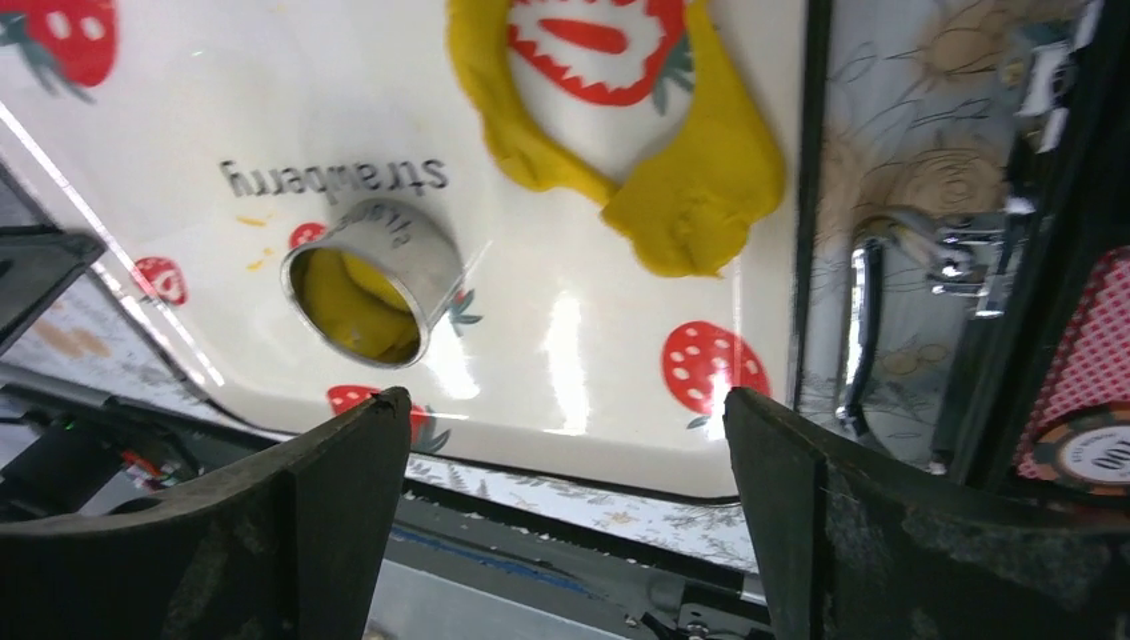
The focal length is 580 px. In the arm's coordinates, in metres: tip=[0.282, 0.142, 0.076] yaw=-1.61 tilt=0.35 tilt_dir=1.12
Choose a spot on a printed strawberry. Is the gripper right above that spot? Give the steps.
Printed strawberry: pixel (708, 363)
Spot straight below the gripper: (633, 246)
Error right in the image ≈ 0.033 m
Error up in the image ≈ -0.049 m
Image right, in the arm's axes = (cos(yaw), sin(yaw)) = (cos(-1.61), sin(-1.61)) = (-0.039, -0.999)
Image up, in the arm's axes = (-sin(yaw), cos(yaw)) = (0.999, -0.039)
Move = error right * image right + error up * image up = 0.033 * (-0.039, -0.999) + (-0.049) * (0.999, -0.039) = (-0.050, -0.031) m
Target = tip + move = (0.282, 0.142) + (-0.050, -0.031) = (0.232, 0.111) m
Distance to move = sqrt((-0.050)^2 + (-0.031)^2) = 0.059 m
Lined up (within 0.02 m)? 0.059 >= 0.02, so no
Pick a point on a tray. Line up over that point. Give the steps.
Tray: pixel (167, 96)
Spot straight below the gripper: (633, 246)
Error right in the image ≈ -0.187 m
Error up in the image ≈ 0.032 m
Image right, in the arm's axes = (cos(yaw), sin(yaw)) = (cos(-1.61), sin(-1.61)) = (-0.039, -0.999)
Image up, in the arm's axes = (-sin(yaw), cos(yaw)) = (0.999, -0.039)
Move = error right * image right + error up * image up = -0.187 * (-0.039, -0.999) + 0.032 * (0.999, -0.039) = (0.039, 0.186) m
Target = tip + move = (0.282, 0.142) + (0.039, 0.186) = (0.321, 0.328) m
Distance to move = sqrt(0.039^2 + 0.186^2) = 0.190 m
Lined up before the move (within 0.02 m)? 0.190 >= 0.02, so no
